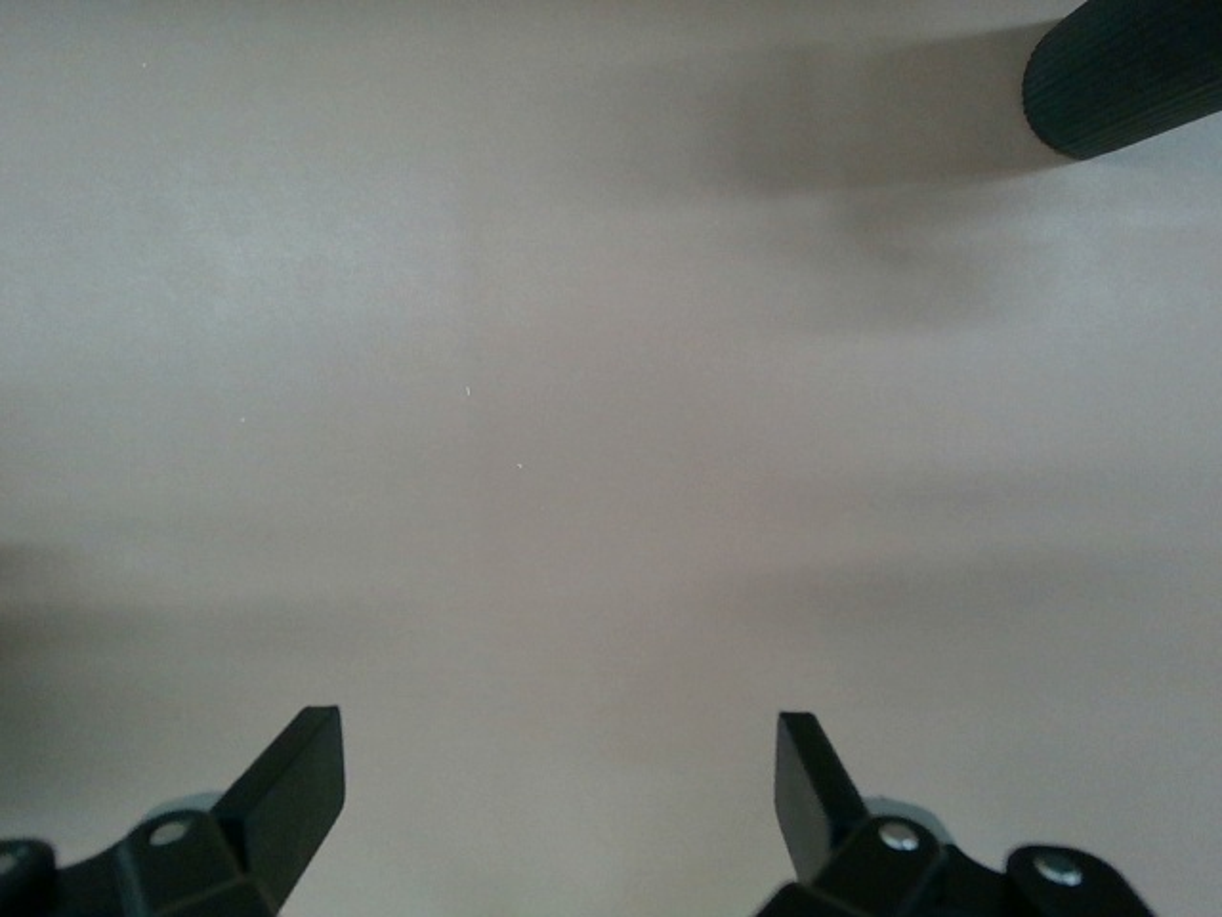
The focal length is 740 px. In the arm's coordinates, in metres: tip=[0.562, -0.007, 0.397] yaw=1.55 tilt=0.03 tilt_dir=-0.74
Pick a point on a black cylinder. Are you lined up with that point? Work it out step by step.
Black cylinder: at (1127, 71)
Going straight down, the gripper lands at: (607, 466)
Gap right in the picture ~ 0.281 m
Gap up in the picture ~ 0.230 m
Picture right, in the arm's axes = (cos(yaw), sin(yaw)) = (cos(1.55), sin(1.55)) = (0.021, 1.000)
Picture up, in the arm's axes = (-sin(yaw), cos(yaw)) = (-1.000, 0.021)
Move = gap right * picture right + gap up * picture up = 0.281 * (0.021, 1.000) + 0.230 * (-1.000, 0.021) = (-0.224, 0.286) m
New position = tip + move = (0.562, -0.007) + (-0.224, 0.286) = (0.338, 0.279) m
Length of the move = sqrt((-0.224)**2 + 0.286**2) = 0.363 m
Lined up (within 0.02 m)? 0.363 >= 0.02, so no
